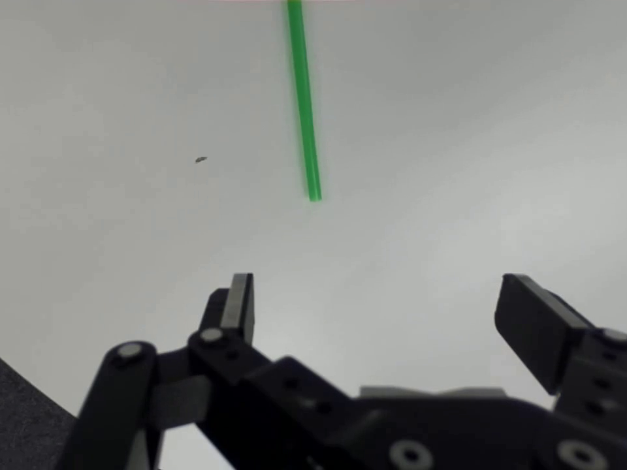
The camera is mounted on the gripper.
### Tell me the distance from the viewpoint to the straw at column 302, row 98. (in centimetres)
~25.6 centimetres

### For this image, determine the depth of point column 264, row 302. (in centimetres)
~32.2 centimetres

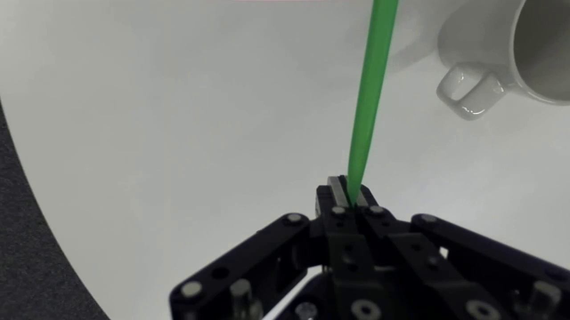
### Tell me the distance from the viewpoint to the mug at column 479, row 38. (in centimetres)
~21.1 centimetres

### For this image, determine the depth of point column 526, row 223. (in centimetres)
~32.6 centimetres

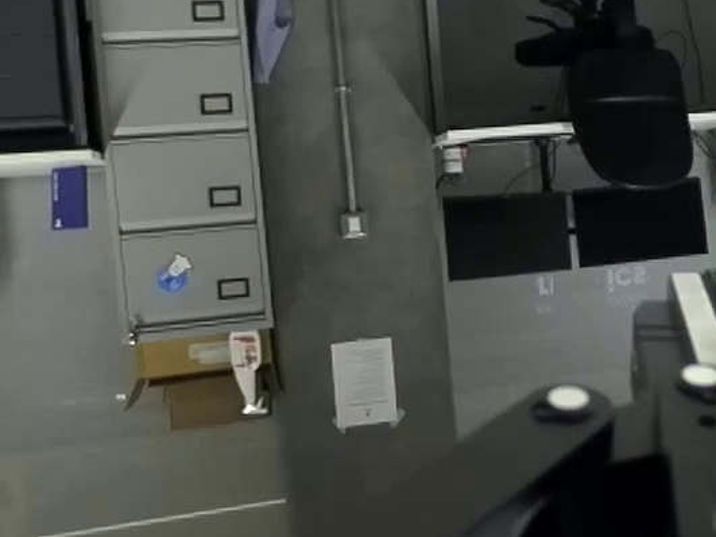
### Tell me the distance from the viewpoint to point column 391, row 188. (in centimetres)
~340.6 centimetres

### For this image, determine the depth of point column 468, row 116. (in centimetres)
~372.8 centimetres

